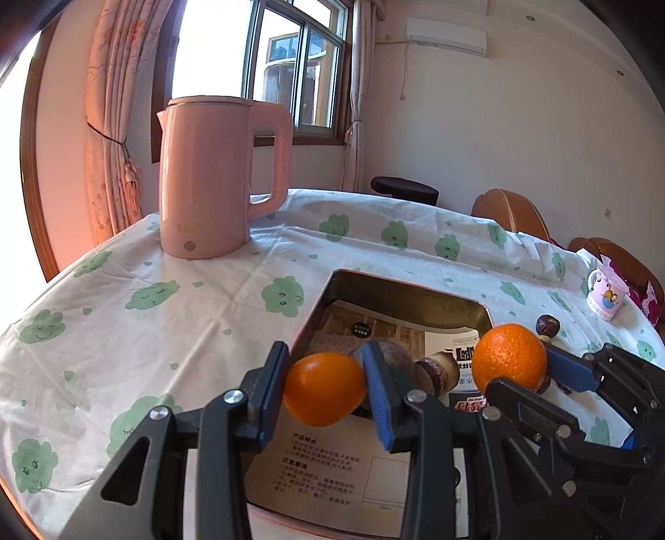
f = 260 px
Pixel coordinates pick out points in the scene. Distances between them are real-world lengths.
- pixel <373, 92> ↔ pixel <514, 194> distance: 1.702 m
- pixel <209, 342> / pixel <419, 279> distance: 0.252 m
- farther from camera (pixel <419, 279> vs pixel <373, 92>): pixel <373, 92>
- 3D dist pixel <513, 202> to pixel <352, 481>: 1.589 m
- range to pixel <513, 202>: 1.122 m
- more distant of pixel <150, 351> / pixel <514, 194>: pixel <514, 194>
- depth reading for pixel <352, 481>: 0.115 m
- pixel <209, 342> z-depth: 0.195 m
